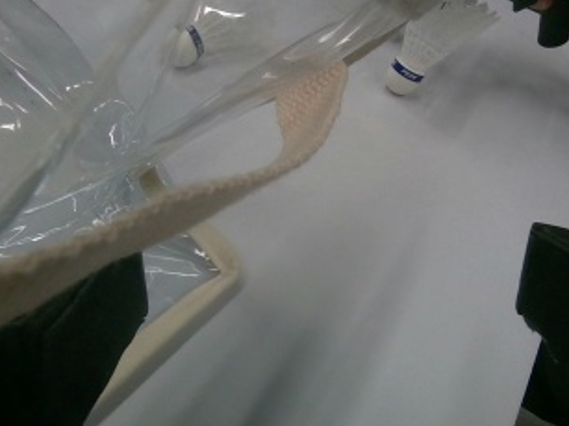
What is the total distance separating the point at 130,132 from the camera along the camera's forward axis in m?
0.230

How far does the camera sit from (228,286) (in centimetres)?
17.3

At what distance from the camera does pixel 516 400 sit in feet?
0.563

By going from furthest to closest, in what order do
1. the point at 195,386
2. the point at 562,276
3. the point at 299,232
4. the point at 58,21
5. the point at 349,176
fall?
the point at 58,21, the point at 349,176, the point at 299,232, the point at 195,386, the point at 562,276

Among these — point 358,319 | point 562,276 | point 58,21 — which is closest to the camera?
point 562,276

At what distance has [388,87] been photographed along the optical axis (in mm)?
317

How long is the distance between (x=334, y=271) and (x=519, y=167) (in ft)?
0.586

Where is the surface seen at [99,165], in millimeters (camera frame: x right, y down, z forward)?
(-95, -24, 207)

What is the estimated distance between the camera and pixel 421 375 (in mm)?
172

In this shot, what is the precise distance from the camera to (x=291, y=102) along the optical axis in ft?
0.381

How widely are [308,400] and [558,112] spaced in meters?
0.342

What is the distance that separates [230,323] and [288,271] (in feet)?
0.124

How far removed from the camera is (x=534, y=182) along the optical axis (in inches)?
10.90

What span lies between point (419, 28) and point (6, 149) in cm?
26.8

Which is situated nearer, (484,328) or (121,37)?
(484,328)

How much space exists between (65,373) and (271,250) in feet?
0.456

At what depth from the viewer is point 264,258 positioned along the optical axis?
0.194 metres

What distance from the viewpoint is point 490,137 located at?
0.302 m

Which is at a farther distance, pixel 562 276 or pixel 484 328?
pixel 484 328

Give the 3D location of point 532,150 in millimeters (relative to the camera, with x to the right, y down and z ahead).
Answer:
(189, -47, 301)

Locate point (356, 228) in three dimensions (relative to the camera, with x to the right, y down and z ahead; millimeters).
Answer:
(39, 9, 217)

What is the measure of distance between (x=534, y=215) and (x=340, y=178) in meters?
0.130
